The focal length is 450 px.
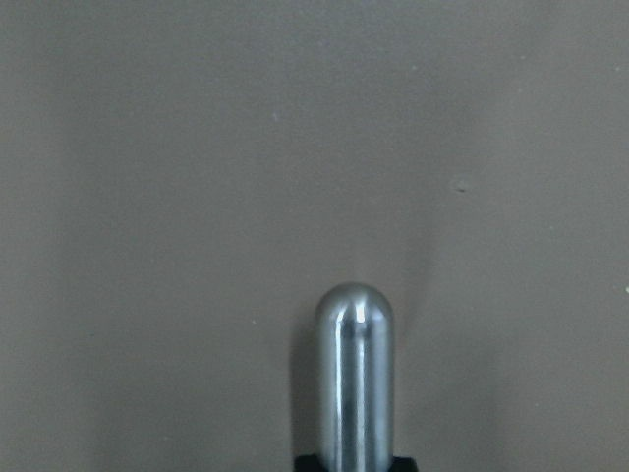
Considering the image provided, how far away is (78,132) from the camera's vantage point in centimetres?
15.8

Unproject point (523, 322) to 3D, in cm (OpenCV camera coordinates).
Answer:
(8.3, 3.5, 18.2)

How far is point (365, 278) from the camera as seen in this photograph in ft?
0.57

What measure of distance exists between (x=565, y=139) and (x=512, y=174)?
0.02 m

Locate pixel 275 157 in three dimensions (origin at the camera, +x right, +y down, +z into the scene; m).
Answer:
(-0.014, -0.028, 0.164)

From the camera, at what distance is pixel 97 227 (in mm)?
165

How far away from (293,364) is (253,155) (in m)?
0.08

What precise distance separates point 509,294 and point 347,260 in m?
0.07

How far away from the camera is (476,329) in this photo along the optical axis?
181 mm

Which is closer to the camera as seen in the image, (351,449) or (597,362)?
(351,449)

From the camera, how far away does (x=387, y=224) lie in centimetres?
17.1

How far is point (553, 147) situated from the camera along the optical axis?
170mm

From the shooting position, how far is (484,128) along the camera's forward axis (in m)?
0.17

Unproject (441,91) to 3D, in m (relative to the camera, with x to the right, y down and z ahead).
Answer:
(0.045, -0.051, 0.164)

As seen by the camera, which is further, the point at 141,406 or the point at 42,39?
the point at 141,406

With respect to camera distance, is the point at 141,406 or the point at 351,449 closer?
the point at 351,449

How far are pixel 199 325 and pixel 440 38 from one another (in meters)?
0.14

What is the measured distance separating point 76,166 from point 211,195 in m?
0.05

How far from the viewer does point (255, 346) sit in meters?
0.18

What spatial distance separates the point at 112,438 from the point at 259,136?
132 millimetres

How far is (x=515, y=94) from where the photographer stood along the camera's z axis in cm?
16.6
